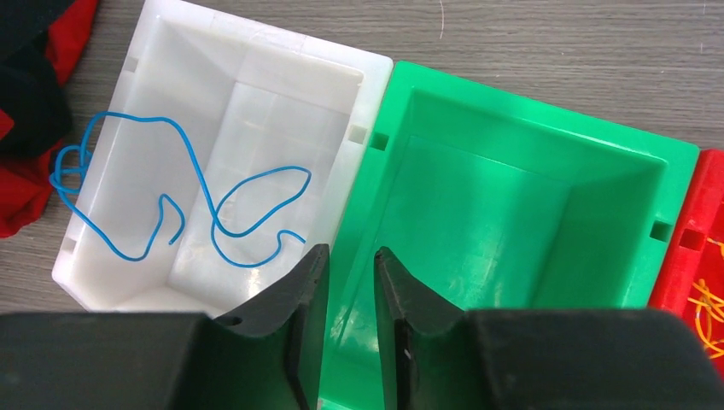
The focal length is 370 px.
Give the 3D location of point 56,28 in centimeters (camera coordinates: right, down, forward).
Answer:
(-20.4, -12.3, 24.8)

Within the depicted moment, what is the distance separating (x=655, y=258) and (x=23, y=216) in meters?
0.345

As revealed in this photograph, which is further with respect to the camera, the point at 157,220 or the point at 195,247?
the point at 195,247

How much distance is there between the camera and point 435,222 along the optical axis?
0.711 ft

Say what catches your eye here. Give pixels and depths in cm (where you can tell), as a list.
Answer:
- red bin (679, 256)
- white bin (256, 94): 23.8 cm
- green bin (512, 196): 21.1 cm
- loose blue cable (215, 217)

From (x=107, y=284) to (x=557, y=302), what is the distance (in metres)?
0.232

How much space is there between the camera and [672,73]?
8.27 inches

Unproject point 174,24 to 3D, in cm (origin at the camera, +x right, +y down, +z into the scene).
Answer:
(-8.7, -8.8, 17.3)

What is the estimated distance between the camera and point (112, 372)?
0.031 m

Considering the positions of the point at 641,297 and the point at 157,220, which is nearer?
the point at 641,297

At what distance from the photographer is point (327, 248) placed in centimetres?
14.2

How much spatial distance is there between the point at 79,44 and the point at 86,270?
175 millimetres

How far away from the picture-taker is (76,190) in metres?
0.251

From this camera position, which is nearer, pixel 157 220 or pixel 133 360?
pixel 133 360

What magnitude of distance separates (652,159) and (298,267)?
0.442ft

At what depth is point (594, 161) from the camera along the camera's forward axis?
0.157 metres

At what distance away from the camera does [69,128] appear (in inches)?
10.07

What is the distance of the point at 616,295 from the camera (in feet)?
0.452
